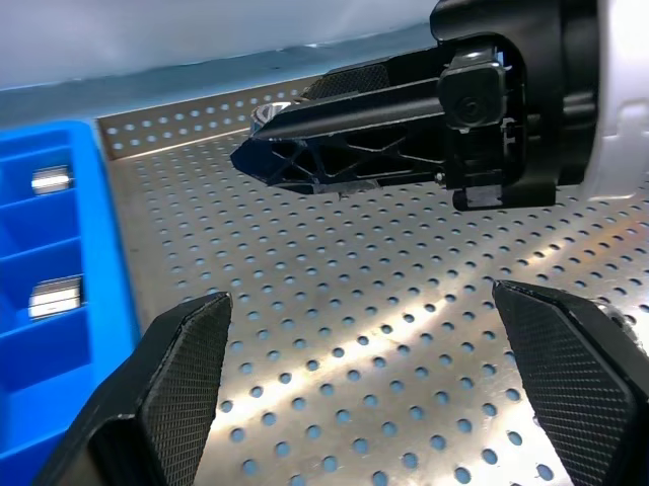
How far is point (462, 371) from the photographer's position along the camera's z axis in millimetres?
203

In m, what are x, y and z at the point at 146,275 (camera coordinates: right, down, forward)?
(-0.113, 0.020, 0.250)

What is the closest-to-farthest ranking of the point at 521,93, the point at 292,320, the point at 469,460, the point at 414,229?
1. the point at 521,93
2. the point at 469,460
3. the point at 292,320
4. the point at 414,229

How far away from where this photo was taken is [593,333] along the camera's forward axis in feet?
0.229

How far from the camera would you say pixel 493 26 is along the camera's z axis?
0.324 ft

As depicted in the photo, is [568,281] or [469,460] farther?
[568,281]

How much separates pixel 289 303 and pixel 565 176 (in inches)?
6.44

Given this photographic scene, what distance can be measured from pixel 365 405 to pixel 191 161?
0.852 feet

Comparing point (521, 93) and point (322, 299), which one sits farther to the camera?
point (322, 299)

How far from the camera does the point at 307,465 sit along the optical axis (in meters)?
0.171

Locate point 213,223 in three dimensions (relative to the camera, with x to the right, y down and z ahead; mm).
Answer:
(-82, -16, 292)

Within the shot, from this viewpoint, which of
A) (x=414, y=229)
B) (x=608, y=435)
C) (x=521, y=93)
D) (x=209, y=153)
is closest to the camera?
(x=608, y=435)

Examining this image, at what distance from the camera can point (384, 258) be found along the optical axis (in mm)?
266

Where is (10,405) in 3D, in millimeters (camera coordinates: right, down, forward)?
(-145, 74, 181)

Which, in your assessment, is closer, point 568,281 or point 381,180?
point 381,180

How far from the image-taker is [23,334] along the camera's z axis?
0.566 ft

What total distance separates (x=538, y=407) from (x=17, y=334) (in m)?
0.201

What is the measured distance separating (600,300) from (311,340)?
0.576 ft

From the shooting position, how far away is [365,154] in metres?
0.128

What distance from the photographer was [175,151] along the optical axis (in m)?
0.366

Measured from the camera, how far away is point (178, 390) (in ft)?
0.231

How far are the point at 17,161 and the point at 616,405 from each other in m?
0.328

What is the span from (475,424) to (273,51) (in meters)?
0.563
